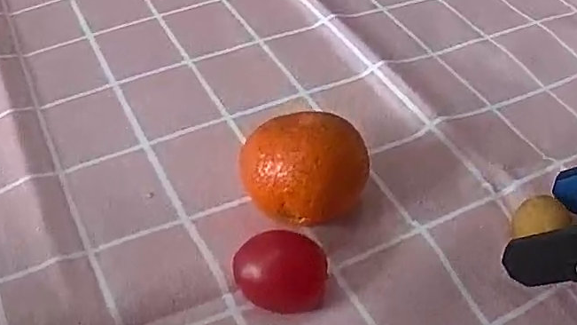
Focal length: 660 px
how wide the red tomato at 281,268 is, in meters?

I'd estimate 0.032 m.

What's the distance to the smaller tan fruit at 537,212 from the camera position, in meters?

Its depth is about 0.232 m.

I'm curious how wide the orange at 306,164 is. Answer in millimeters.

46 mm

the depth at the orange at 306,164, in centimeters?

Depth: 22.7 cm.

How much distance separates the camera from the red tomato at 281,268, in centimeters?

I'd say 21.7 cm.

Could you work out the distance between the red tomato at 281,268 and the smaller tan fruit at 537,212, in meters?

Estimated: 0.100 m.

